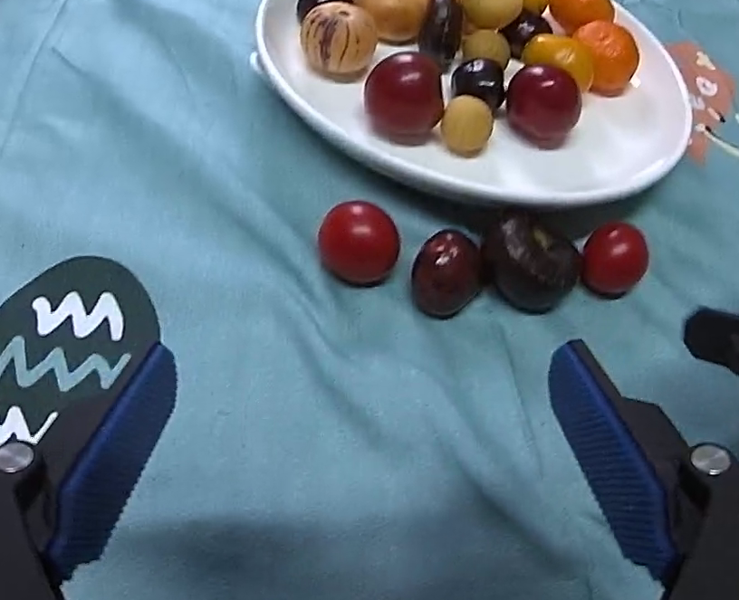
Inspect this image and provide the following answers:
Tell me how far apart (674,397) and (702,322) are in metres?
0.07

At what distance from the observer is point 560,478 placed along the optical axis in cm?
18.8

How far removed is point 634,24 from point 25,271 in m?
0.39

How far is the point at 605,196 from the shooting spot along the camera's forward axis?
0.724 ft

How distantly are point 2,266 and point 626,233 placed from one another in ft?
0.89

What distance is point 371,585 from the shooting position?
16.4cm

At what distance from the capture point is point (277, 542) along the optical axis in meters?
0.17

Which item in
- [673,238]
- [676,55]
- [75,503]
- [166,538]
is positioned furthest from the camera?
[676,55]

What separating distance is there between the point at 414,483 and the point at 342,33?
21.3 centimetres

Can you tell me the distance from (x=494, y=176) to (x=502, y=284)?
72mm

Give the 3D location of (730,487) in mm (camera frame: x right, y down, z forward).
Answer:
(56, 32, 71)

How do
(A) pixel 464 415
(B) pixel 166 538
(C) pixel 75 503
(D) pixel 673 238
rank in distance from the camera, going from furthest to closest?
(D) pixel 673 238
(A) pixel 464 415
(B) pixel 166 538
(C) pixel 75 503

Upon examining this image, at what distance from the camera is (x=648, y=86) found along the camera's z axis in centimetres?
29.9

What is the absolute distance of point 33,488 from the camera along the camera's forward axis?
7.3 cm

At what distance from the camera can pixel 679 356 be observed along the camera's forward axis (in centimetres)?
22.1

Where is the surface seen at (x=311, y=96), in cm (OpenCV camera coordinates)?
(-3.0, -10.3, 26.9)

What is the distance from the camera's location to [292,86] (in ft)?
0.83

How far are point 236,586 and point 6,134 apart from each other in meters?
0.25

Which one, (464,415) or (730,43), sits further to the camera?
(730,43)

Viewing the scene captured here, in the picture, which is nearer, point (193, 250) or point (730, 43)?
point (193, 250)

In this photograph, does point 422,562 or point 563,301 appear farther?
point 563,301

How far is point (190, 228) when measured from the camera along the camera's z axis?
23.1 centimetres

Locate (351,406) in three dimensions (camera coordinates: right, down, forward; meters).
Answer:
(-0.006, 0.038, 0.197)
